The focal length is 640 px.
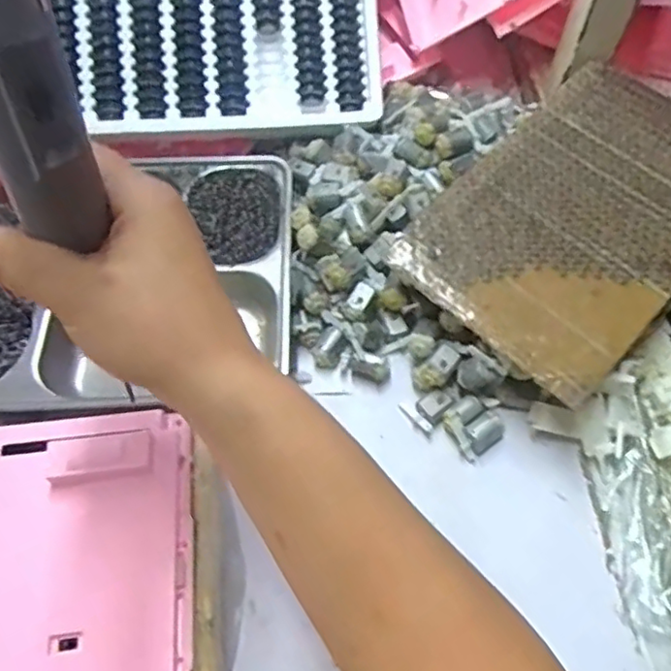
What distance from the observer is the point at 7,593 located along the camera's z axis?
35.4 centimetres

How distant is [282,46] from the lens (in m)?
0.535

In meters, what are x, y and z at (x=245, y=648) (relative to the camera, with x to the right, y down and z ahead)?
(-0.052, 0.182, 0.384)

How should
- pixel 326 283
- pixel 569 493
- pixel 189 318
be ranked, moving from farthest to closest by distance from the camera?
pixel 326 283 > pixel 569 493 > pixel 189 318

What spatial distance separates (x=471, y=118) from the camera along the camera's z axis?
50.2cm

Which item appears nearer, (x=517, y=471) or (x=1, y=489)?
(x=1, y=489)

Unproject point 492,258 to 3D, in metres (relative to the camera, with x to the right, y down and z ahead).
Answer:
(0.109, -0.054, 0.439)

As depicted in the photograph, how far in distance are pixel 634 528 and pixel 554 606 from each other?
7.1 cm

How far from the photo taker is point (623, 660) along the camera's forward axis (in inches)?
14.95

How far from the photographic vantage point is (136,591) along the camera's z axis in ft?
1.156

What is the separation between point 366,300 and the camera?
0.467 m

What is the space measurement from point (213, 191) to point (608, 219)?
29.8 centimetres

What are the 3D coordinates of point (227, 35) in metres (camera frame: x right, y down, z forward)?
(-0.089, -0.250, 0.526)

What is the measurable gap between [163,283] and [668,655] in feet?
1.188

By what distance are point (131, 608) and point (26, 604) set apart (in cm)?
5.5

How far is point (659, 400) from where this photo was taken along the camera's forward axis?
1.410 ft

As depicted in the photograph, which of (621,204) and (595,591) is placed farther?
(621,204)

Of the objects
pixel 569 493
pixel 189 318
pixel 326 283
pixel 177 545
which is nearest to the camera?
pixel 189 318

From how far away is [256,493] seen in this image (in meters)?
0.260

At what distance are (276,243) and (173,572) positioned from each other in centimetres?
23.3

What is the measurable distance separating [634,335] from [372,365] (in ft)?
0.579

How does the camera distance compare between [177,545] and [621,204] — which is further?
[621,204]

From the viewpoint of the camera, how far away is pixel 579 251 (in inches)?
17.34
